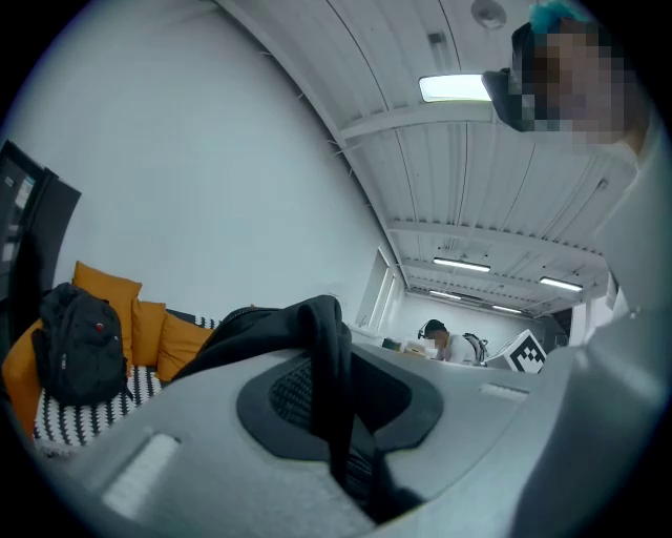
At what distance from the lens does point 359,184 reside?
2.35m

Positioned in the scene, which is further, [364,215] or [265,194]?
[364,215]

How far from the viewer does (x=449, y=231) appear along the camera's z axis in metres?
2.44

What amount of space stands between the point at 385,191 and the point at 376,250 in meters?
1.24

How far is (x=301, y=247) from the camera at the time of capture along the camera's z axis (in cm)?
161.0

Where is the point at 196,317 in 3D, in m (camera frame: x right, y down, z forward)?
(-0.963, 0.342, 0.852)

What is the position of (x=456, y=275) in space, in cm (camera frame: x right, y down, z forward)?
(359.6, 23.0, 412.5)

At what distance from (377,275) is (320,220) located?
242.9 centimetres

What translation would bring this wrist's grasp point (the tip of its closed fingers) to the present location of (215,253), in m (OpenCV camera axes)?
(-0.856, -0.155, 0.837)

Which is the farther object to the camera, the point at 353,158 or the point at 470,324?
the point at 470,324

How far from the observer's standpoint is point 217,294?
0.99m

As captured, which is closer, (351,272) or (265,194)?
(265,194)

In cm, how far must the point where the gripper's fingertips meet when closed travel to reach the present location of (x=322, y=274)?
185.6

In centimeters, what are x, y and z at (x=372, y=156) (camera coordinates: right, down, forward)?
(46.9, -150.2, 183.2)

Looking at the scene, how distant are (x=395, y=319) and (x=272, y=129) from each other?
6004mm

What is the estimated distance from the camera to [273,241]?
4.347 feet

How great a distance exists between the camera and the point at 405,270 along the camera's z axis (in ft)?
16.39

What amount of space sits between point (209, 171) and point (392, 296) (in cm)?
500.9

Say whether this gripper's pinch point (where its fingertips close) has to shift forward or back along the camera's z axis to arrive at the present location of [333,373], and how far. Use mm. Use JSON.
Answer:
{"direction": "back", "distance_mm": 24}

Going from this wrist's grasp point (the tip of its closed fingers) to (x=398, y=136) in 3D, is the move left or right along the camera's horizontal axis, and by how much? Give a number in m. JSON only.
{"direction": "right", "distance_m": 0.691}

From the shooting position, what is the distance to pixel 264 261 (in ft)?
4.20

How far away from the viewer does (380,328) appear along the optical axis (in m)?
4.66

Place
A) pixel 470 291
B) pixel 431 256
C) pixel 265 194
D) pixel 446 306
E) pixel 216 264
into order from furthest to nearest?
pixel 446 306 → pixel 470 291 → pixel 431 256 → pixel 265 194 → pixel 216 264

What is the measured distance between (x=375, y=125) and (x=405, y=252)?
351.2 cm

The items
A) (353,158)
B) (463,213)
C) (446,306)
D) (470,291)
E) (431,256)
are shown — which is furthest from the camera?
(446,306)

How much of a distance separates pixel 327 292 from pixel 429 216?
223.5cm

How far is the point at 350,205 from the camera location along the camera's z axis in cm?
222.6
